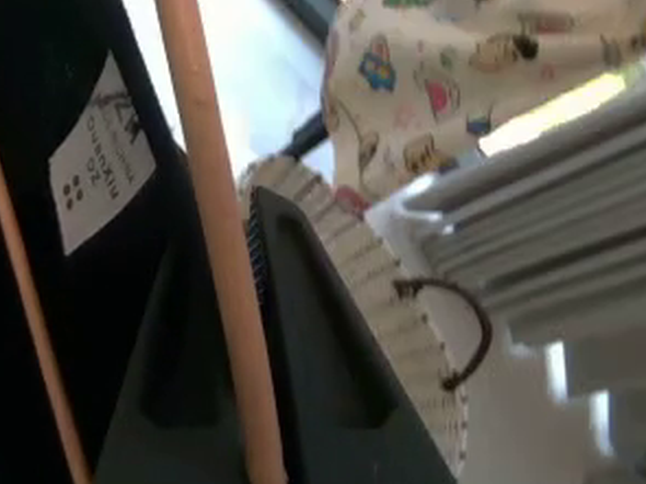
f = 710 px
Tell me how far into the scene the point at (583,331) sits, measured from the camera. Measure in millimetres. Close to 2475 millimetres.
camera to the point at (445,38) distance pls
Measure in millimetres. I'd say 531 millimetres.
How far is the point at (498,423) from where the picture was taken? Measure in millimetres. Approximately 2403 millimetres.
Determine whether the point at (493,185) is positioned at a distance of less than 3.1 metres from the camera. yes
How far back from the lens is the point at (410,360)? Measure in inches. Close to 49.9 inches.
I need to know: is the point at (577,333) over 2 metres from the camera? yes
